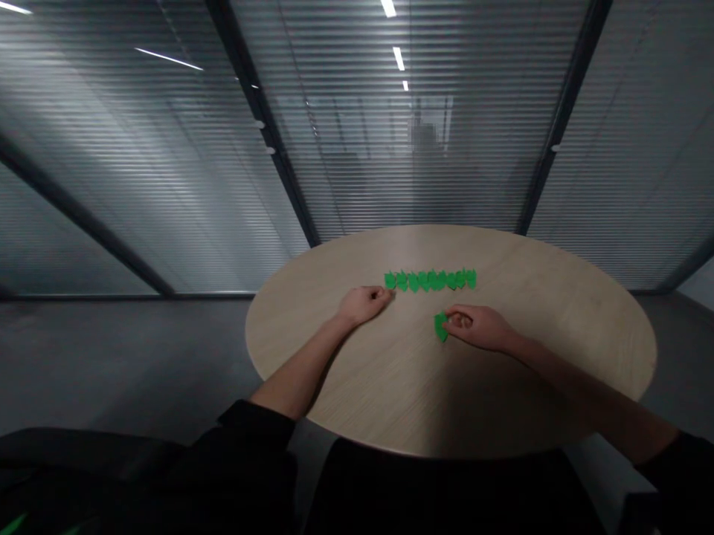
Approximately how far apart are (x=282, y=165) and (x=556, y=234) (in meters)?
1.364

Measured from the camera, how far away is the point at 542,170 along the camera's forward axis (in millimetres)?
827

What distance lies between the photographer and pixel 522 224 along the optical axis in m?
1.039

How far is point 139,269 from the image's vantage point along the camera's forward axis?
2.483 meters

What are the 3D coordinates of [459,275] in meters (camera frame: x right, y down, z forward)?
(0.247, 0.025, 0.521)

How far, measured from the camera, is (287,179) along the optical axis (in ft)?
3.706

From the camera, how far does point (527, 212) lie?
970 mm

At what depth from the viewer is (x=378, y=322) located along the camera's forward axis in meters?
0.440

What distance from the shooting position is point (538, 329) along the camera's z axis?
353 mm

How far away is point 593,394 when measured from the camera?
0.730ft

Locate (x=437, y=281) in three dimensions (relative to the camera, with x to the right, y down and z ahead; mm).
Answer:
(189, 45, 522)

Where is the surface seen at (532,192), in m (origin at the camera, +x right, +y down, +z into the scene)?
(0.808, -0.470, 0.910)

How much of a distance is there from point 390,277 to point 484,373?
32.2cm

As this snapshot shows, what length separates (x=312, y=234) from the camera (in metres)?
1.327

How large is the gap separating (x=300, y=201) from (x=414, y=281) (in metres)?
0.909
